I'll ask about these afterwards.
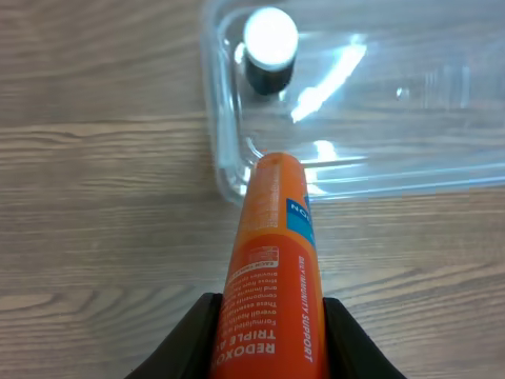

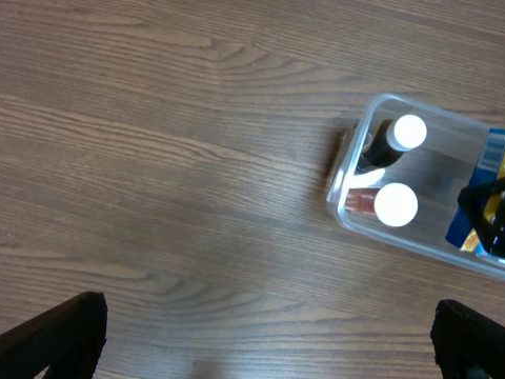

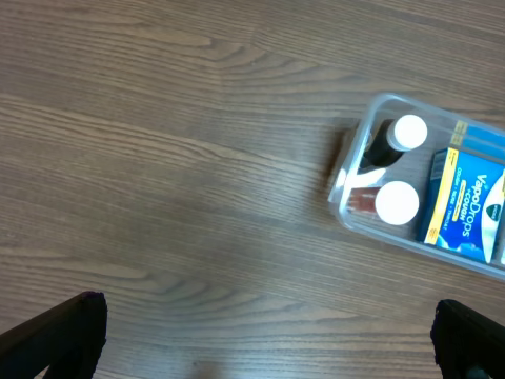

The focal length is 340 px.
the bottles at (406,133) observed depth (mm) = 290
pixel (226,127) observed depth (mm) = 405
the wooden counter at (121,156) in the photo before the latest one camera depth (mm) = 402
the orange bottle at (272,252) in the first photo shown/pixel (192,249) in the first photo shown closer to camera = orange bottle at (272,252) in the first photo shown
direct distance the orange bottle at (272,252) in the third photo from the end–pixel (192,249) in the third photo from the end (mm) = 252
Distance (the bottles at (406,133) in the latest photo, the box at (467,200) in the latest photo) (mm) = 142
